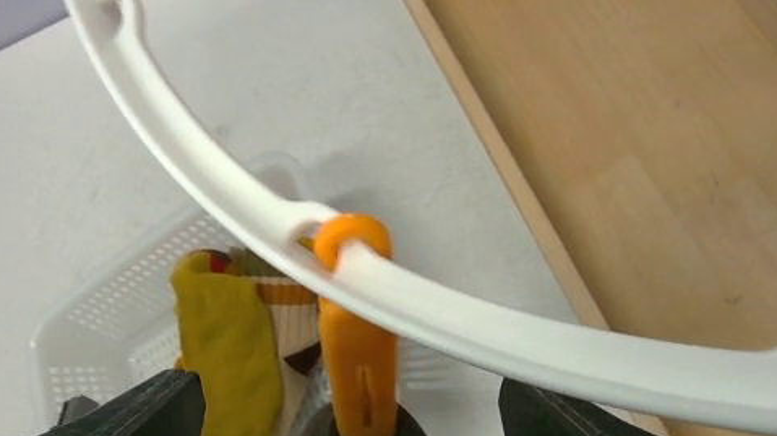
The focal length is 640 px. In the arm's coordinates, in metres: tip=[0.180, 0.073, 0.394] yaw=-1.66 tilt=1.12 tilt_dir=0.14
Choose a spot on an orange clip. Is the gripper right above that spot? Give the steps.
Orange clip: at (367, 388)
Where the gripper would land: (345, 377)
Offset right in the picture ≈ 0.003 m
Offset up in the picture ≈ -0.003 m
Picture right, in the arm's axes = (cos(yaw), sin(yaw)) = (cos(-1.66), sin(-1.66)) = (-0.089, -0.996)
Picture up, in the arm's axes = (-sin(yaw), cos(yaw)) = (0.996, -0.089)
Move = offset right × picture right + offset up × picture up = 0.003 × (-0.089, -0.996) + (-0.003) × (0.996, -0.089) = (-0.003, -0.003) m
Target = tip + move = (0.180, 0.073) + (-0.003, -0.003) = (0.177, 0.070) m
Distance to move = √((-0.003)² + (-0.003)²) = 0.004 m
Lined up (within 0.02 m)? 0.004 < 0.02, so yes
